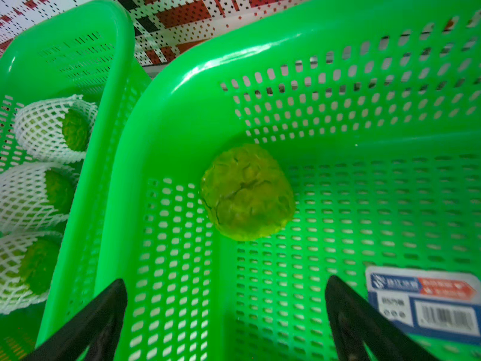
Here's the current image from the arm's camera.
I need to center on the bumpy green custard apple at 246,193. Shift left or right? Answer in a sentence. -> Compared with the jaws, the bumpy green custard apple at 246,193 is off to the right.
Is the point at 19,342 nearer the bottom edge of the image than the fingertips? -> Yes.
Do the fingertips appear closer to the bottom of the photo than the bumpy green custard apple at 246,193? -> Yes.
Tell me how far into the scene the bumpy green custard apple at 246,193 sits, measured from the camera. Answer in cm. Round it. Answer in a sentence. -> The estimated depth of the bumpy green custard apple at 246,193 from the camera is 12 cm.
